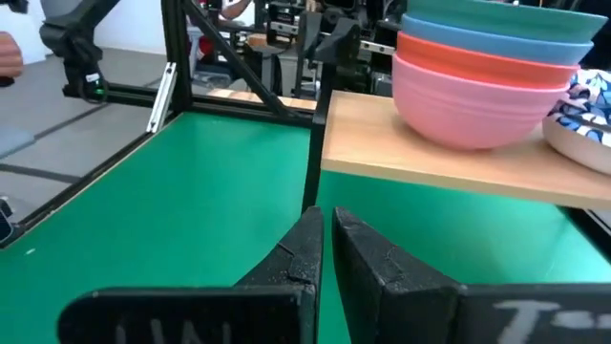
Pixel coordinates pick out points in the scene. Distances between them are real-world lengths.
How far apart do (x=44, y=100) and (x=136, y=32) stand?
4.342ft

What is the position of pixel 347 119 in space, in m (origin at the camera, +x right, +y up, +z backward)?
(0.046, 0.054, -0.335)

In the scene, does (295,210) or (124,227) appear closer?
(124,227)

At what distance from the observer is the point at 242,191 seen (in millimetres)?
458

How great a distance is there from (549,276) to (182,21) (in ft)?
2.344

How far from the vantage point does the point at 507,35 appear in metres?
0.221

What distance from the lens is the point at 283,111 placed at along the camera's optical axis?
2.188ft

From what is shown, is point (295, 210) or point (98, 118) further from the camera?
point (98, 118)

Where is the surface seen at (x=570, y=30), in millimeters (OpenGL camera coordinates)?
(188, 98, -217)

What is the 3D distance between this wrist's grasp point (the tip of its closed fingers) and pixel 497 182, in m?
0.205

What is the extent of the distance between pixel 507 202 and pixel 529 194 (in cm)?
28.9

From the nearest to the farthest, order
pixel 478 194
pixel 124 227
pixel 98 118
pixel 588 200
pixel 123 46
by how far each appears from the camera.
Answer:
pixel 588 200, pixel 124 227, pixel 478 194, pixel 98 118, pixel 123 46

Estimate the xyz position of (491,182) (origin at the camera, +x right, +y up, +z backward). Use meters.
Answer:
(0.152, -0.011, -0.251)

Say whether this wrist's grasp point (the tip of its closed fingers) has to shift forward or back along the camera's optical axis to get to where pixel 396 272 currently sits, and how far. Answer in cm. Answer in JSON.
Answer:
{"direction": "back", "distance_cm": 4.6}

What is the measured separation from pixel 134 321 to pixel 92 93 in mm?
829

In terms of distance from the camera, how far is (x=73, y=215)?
38.2 cm

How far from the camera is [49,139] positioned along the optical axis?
2082 millimetres

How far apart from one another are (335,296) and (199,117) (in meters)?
0.500

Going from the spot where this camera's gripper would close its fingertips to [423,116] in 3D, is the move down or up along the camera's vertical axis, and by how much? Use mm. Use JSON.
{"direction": "up", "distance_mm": 68}

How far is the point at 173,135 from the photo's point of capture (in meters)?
0.590

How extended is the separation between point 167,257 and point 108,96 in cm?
53.1

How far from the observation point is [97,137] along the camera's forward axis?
2.177 m

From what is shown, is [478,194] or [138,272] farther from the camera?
[478,194]

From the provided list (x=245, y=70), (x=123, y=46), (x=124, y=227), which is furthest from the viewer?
(x=123, y=46)

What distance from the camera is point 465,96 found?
0.823ft

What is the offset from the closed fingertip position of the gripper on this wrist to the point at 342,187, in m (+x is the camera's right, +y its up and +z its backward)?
(0.050, -0.009, -0.382)

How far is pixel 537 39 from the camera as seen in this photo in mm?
220
